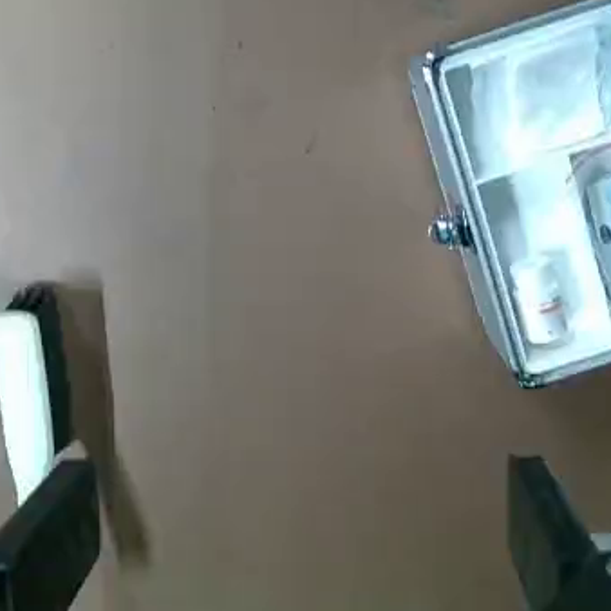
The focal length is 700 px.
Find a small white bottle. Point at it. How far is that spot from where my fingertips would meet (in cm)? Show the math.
Where the fingertips would meet: at (309, 463), depth ≈ 15.6 cm
Small white bottle: at (532, 273), depth ≈ 50.4 cm
Ahead = object depth - fingertip depth = 50.4 - 15.6 = 34.8 cm
Right of the fingertips ≈ 14.2 cm
Down from the fingertips ≈ -1.5 cm
Straight-line distance = √(ahead² + right² + down²) = √(34.8² + 14.2² + (-1.5)²) = 37.6 cm
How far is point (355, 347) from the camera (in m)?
0.619
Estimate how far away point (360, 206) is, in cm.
59.6
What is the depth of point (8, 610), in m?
0.106
